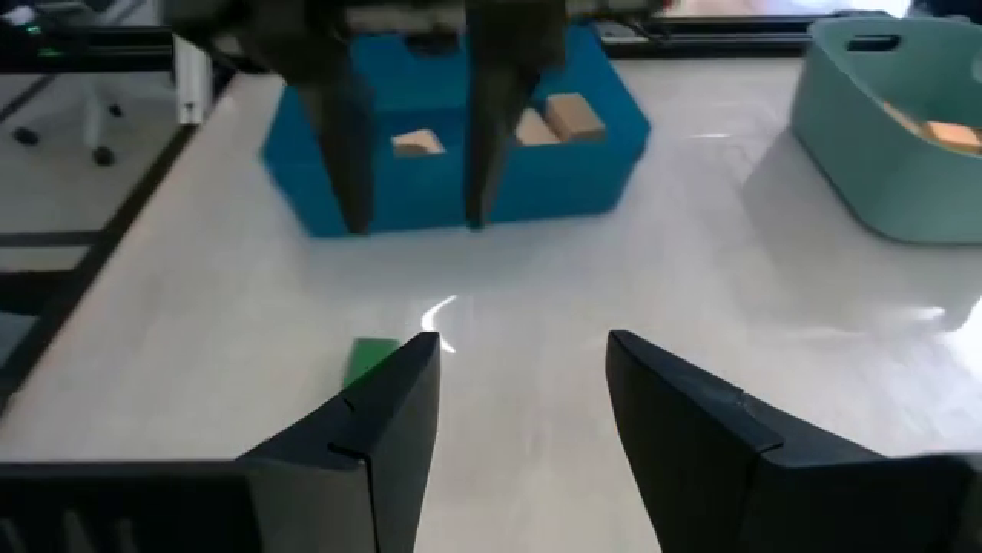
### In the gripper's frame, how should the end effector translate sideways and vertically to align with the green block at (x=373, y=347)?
Left 75 mm, down 81 mm

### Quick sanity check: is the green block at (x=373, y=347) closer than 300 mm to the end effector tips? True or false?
True

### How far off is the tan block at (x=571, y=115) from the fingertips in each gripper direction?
Right 55 mm, up 31 mm, forward 327 mm

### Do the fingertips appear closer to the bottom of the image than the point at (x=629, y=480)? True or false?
False

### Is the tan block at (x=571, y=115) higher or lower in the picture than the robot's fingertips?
Higher

